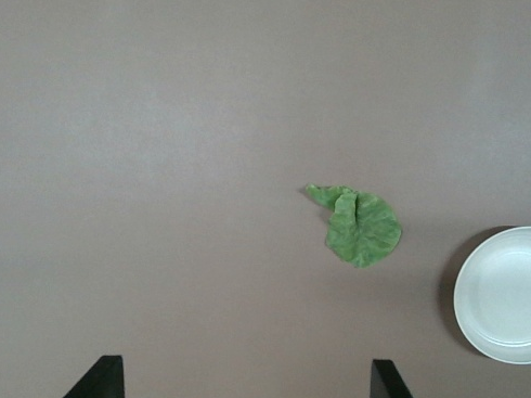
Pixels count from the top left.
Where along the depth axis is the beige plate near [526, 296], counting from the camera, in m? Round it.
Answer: 0.60 m
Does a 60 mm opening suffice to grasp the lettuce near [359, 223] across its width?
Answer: no
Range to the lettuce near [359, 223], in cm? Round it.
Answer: 60 cm
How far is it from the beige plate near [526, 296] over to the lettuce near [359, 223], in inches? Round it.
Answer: 10 in
